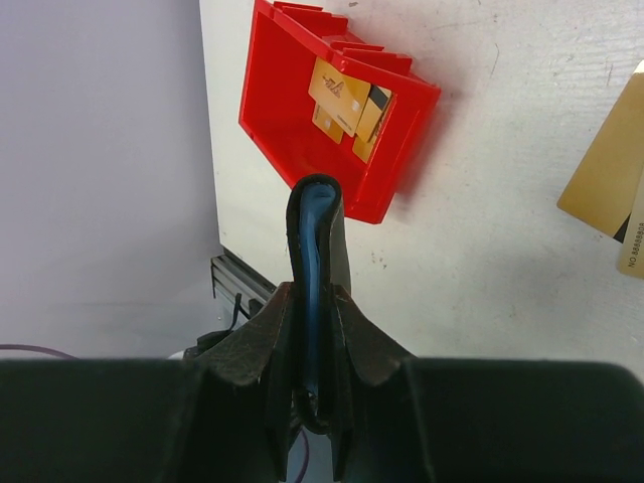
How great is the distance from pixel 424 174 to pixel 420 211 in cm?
3.1

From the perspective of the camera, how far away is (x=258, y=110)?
0.39m

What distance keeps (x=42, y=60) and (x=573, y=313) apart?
733 mm

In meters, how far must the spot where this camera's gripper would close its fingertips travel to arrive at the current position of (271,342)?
0.06

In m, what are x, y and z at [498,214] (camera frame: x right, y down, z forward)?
(0.122, -0.017, 0.270)

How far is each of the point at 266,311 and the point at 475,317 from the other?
23.8 centimetres

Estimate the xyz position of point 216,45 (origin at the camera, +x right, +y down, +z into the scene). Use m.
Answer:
(-0.157, -0.297, 0.601)

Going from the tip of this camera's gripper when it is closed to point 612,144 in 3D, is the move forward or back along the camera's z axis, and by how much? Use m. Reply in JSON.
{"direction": "forward", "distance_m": 0.058}

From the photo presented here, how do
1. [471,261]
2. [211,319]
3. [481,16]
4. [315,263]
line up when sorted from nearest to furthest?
1. [315,263]
2. [481,16]
3. [471,261]
4. [211,319]

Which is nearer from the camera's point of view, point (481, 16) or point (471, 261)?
point (481, 16)

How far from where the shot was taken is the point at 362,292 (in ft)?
1.36

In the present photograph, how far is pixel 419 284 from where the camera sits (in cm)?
34.6

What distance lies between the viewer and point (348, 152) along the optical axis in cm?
38.4

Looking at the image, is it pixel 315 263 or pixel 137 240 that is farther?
pixel 137 240

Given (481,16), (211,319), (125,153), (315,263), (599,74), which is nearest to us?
(315,263)

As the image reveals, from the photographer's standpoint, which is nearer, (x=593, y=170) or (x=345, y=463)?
(x=345, y=463)

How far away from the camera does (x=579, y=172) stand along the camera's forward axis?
22.3 cm

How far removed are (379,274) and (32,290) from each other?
601mm

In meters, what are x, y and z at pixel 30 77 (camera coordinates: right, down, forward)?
(-0.428, -0.240, 0.580)

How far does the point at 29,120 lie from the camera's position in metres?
0.59

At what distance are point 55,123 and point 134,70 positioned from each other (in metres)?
0.15

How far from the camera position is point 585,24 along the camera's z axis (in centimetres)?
20.7

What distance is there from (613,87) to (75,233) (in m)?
0.74

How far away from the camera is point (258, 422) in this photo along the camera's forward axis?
53mm

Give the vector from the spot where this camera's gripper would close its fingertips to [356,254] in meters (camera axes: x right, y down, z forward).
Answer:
(0.041, -0.004, 0.262)

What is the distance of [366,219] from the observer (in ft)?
1.08

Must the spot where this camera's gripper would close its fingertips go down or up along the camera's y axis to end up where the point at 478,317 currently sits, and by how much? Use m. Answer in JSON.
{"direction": "down", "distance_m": 0.040}
